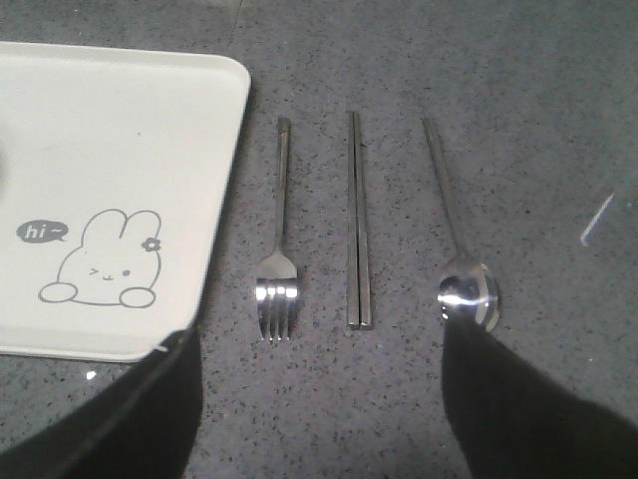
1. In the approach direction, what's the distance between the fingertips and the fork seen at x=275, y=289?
around 162mm
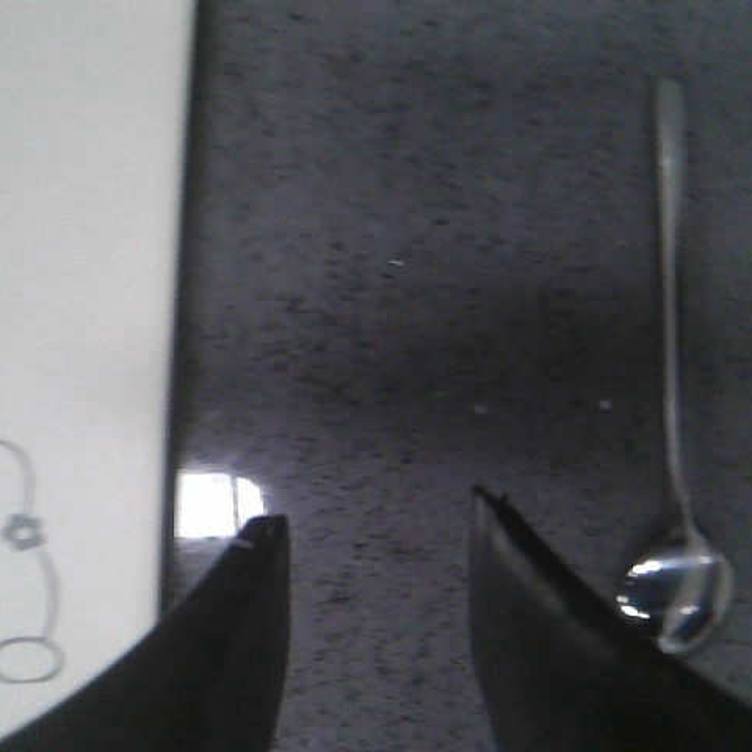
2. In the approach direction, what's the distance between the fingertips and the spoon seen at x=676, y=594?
around 107mm
